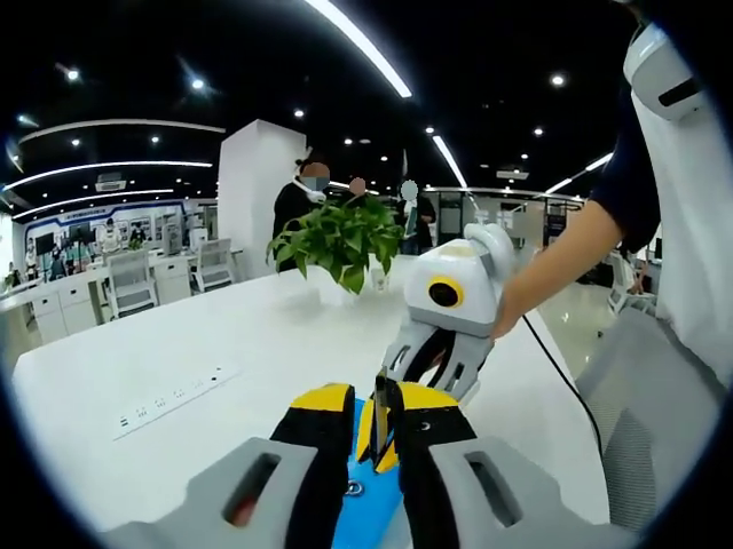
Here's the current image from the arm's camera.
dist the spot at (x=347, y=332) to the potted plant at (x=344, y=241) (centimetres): 22.9
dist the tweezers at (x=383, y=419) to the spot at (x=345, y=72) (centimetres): 322.7
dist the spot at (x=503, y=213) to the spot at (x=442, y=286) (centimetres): 582.7
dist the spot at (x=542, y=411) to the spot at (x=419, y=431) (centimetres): 33.0
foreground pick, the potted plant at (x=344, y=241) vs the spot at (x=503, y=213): potted plant at (x=344, y=241)
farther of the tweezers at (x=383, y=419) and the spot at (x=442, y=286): spot at (x=442, y=286)
